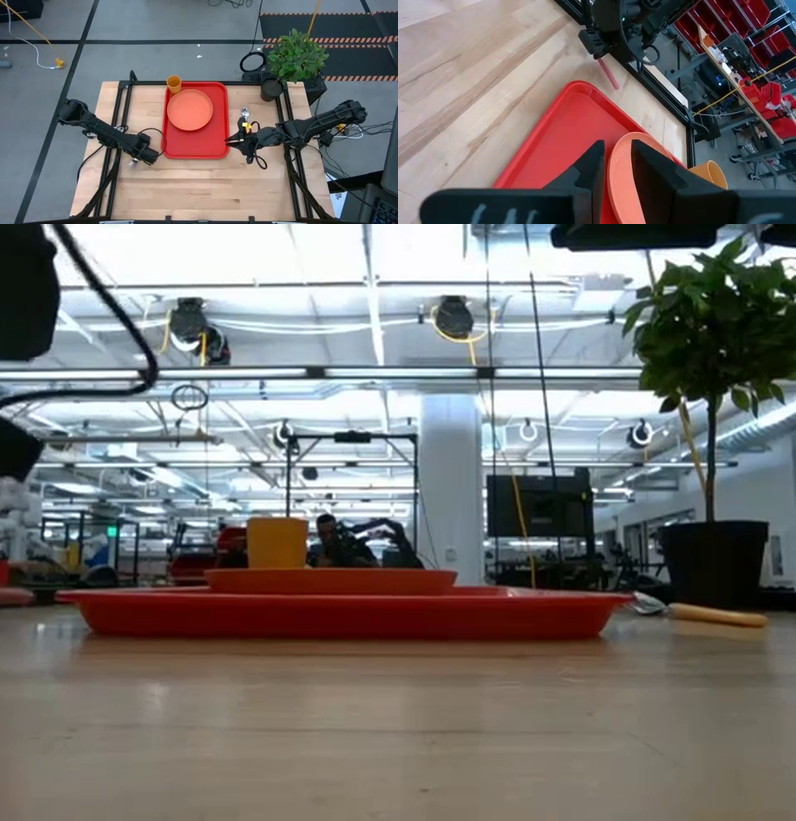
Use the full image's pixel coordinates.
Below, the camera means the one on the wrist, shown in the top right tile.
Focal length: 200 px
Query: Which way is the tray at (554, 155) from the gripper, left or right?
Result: Left.
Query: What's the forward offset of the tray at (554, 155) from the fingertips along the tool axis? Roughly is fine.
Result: 20 centimetres.
